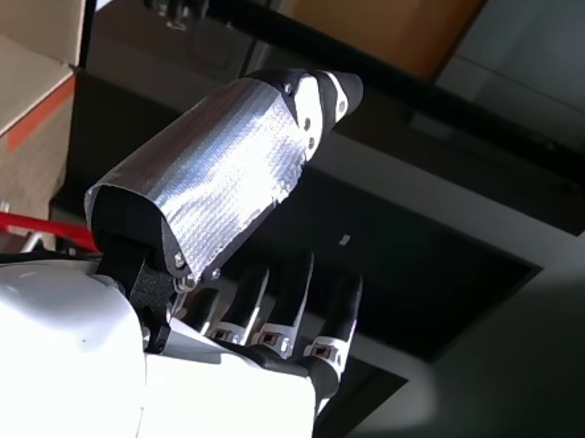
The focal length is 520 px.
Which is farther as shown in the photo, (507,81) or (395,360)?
(395,360)

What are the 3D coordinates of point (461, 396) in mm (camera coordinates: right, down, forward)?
(1053, 1112, 3376)

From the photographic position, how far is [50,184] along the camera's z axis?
2874 mm

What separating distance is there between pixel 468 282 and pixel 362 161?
923 mm

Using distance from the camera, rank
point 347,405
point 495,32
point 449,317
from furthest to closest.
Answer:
point 347,405 > point 449,317 > point 495,32

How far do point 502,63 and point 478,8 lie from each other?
26.9 cm

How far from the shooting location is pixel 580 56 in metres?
2.112

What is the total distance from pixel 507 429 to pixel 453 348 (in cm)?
82.9

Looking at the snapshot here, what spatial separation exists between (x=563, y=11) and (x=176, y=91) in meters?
1.612

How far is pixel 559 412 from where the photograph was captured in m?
3.245

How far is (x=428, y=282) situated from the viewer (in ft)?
9.406

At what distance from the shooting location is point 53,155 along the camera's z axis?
269.9 centimetres

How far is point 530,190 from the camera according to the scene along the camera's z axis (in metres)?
2.462

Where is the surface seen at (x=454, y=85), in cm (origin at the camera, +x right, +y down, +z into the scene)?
(71.6, -59.6, 233.7)

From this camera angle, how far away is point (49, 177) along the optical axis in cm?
279.4

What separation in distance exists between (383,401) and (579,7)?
264.0 cm

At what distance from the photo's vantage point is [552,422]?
3326 millimetres

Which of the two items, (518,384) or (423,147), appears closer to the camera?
(423,147)

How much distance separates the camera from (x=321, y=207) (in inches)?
105.61

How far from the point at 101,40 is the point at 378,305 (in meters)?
2.064

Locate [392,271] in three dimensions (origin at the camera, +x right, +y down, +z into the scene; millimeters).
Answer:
(537, 280, 2874)

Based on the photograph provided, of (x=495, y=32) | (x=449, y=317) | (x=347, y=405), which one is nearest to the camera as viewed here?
(x=495, y=32)
